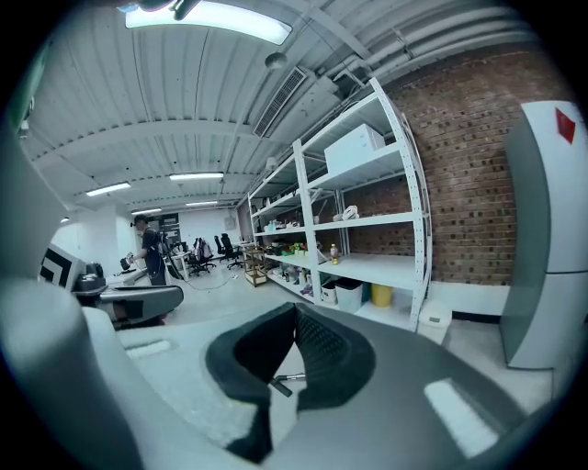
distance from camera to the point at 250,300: 200.0 centimetres
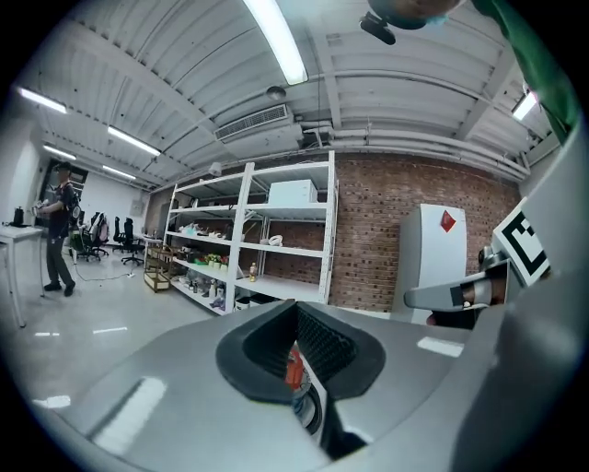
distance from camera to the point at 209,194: 242.5 centimetres
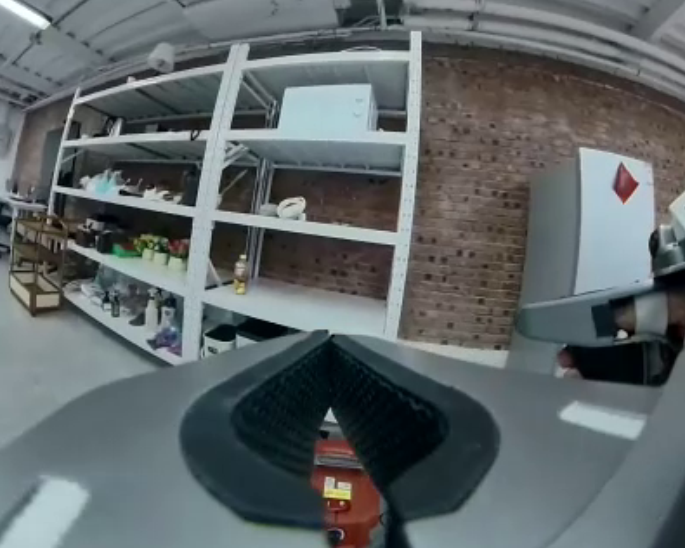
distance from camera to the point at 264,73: 110.9 centimetres
